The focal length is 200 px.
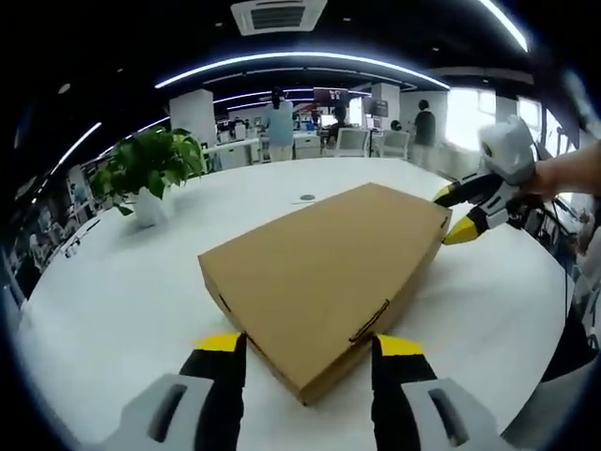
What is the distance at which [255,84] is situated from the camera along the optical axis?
4.238 metres

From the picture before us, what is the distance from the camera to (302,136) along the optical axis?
8.649 feet

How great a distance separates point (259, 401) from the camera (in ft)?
0.451

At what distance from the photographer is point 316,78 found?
421.6 centimetres

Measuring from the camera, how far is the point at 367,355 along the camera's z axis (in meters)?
0.172

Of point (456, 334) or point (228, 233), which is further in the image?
point (228, 233)

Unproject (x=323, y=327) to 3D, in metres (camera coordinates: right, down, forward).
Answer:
(0.007, 0.046, 0.105)

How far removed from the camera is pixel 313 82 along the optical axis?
449.7 cm

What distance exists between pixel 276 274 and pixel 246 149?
3.283m

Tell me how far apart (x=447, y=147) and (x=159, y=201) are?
15.997 ft

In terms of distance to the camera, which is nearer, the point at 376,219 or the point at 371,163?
the point at 376,219

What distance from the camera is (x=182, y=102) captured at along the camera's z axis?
3451 mm

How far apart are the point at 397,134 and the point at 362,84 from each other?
378.7 cm

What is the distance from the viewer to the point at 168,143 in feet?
1.267

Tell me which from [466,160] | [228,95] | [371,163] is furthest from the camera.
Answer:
[228,95]

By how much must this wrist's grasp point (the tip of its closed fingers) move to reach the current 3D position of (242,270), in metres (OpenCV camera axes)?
(-0.048, -0.032, 0.017)

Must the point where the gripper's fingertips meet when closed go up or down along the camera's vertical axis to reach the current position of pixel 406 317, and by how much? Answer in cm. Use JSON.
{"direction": "down", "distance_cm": 3.7}

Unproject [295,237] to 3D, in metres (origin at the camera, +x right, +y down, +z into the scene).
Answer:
(-0.013, -0.007, 0.175)

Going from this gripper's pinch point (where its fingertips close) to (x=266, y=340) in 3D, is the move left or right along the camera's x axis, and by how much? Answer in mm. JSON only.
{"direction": "left", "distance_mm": 22}

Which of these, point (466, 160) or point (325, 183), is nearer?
point (325, 183)

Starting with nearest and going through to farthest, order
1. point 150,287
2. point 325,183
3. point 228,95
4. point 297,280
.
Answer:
point 297,280 → point 150,287 → point 325,183 → point 228,95

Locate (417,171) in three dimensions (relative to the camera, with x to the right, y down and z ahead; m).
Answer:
(0.523, -0.359, 0.817)

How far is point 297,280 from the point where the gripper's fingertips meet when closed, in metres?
0.029

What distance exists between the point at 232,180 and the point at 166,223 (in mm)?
353

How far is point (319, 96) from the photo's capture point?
95.40 inches

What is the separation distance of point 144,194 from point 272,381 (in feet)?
1.835

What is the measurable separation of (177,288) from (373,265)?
28.8 centimetres
